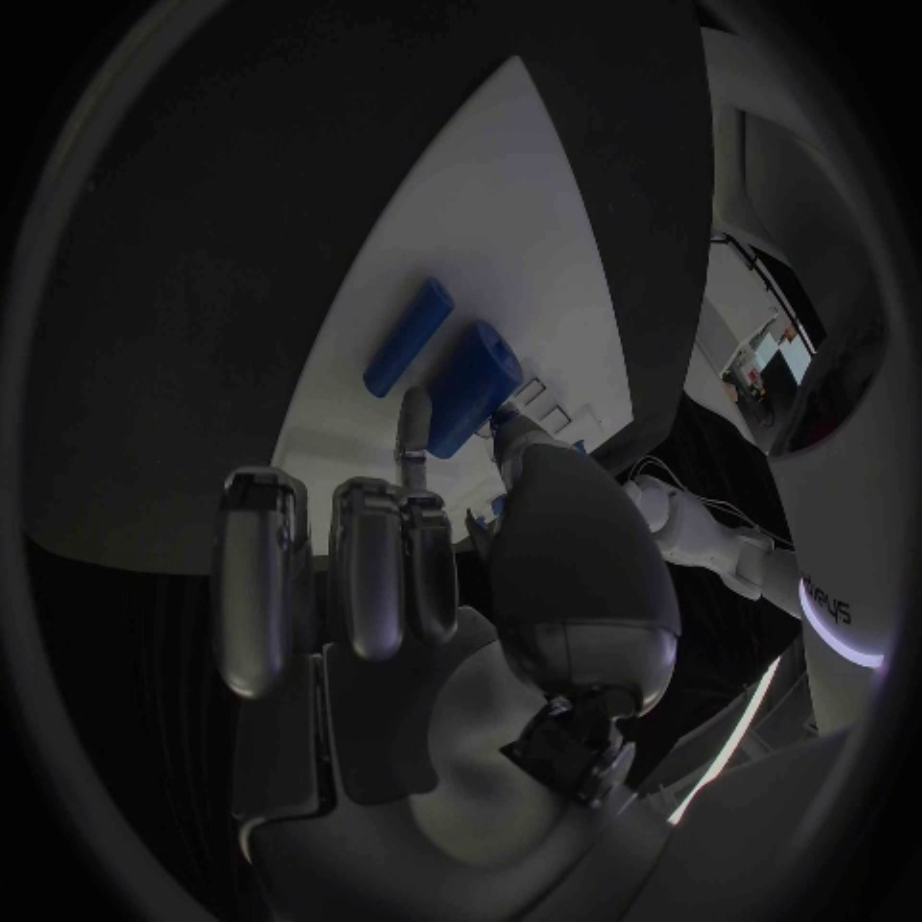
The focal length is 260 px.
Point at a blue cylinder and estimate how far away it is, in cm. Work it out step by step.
Location: (481, 373)
Endpoints: (443, 372), (489, 415)
Size in pixels = √((489 − 443)² + (415 − 372)²) = 63 px
Physical size ≈ 2.8 cm
Distance = focal length × physical size / size in pixels = 260 × 2.8 / 63 = 11.6 cm
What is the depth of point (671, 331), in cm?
19.1
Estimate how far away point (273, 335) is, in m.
0.094
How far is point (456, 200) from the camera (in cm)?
7.8
